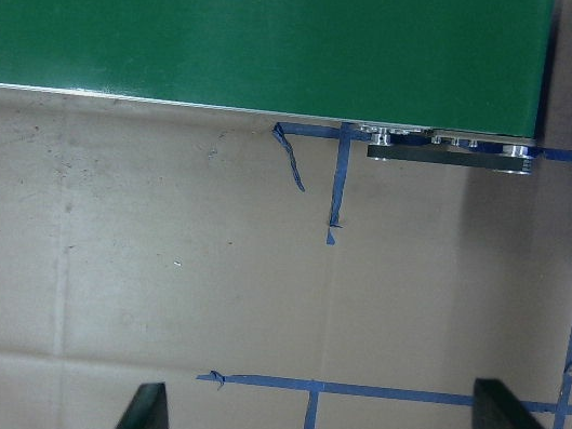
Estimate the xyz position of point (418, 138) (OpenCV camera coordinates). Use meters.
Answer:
(0.104, -0.059, 0.396)

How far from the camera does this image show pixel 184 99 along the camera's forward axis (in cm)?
38.1

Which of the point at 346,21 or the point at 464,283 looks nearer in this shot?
the point at 346,21

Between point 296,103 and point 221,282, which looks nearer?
point 296,103

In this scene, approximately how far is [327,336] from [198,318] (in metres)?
0.122

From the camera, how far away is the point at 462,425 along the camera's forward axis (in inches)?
19.14

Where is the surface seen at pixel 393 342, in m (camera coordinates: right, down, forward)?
(0.101, 0.120, 0.476)

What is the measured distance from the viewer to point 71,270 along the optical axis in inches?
18.38

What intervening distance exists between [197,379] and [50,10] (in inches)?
13.46

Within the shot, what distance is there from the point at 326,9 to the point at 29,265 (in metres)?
0.347

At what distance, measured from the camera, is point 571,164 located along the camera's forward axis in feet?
1.500

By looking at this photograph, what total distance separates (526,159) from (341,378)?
0.256m

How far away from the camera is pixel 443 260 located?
46.7 cm

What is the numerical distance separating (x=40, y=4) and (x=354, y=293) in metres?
0.353

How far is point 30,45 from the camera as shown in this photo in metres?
0.376

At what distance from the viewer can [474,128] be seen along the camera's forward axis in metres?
0.383

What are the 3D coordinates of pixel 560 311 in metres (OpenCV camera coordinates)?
(0.257, 0.091, 0.474)

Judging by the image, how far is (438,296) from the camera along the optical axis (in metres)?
0.471

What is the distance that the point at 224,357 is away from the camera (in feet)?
1.566

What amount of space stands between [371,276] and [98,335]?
26.3cm
